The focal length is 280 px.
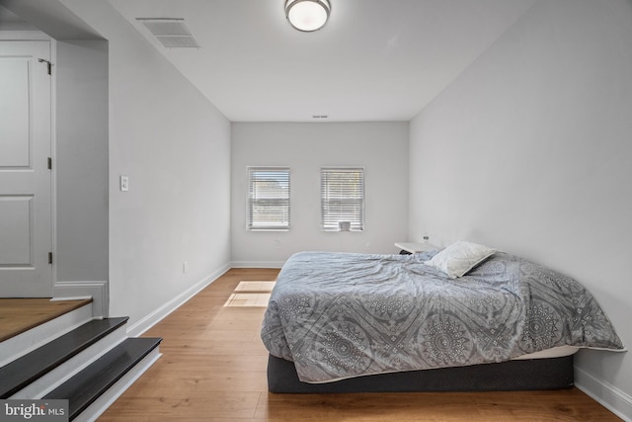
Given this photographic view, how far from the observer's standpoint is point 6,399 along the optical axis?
55.1 inches

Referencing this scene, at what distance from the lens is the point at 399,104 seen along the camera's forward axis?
14.5ft

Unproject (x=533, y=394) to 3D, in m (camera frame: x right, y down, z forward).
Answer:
(1.41, 1.19, 1.84)

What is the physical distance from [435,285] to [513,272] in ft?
1.73

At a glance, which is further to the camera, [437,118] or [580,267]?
[437,118]

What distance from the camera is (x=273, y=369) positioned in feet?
6.03

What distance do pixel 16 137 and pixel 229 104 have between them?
2638mm

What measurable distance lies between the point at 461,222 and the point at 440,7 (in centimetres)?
223

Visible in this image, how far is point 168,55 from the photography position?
3035mm

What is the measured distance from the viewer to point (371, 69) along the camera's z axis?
3.30 m

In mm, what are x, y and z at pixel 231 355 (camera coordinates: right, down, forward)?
(-693, 1184, 2328)

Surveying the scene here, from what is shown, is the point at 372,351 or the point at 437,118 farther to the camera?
the point at 437,118

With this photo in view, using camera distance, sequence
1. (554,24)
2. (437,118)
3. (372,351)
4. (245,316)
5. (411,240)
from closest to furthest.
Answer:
1. (372,351)
2. (554,24)
3. (245,316)
4. (437,118)
5. (411,240)

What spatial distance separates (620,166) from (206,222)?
4.33 meters

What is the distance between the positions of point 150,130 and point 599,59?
357 cm

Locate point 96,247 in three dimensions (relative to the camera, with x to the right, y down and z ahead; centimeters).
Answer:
(-175, 29, 226)

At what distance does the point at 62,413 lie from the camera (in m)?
1.48

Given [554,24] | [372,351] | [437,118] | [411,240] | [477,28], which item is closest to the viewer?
[372,351]

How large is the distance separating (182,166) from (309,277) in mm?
2287

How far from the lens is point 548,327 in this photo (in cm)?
176

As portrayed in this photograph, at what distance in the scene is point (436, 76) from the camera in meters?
3.48

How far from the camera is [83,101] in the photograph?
2.25 m
